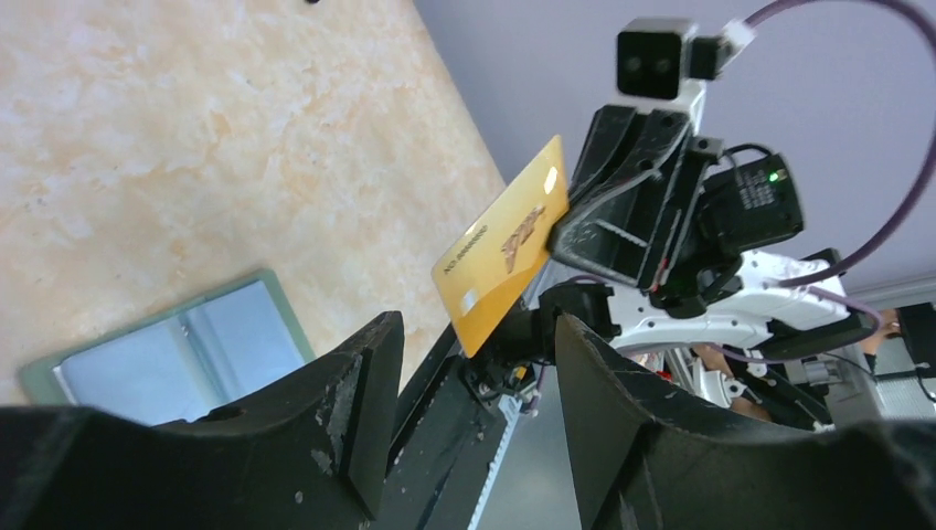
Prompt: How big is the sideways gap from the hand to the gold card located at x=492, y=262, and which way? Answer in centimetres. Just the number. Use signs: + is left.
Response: -0.6

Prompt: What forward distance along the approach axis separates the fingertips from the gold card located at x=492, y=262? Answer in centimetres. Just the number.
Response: 3.9

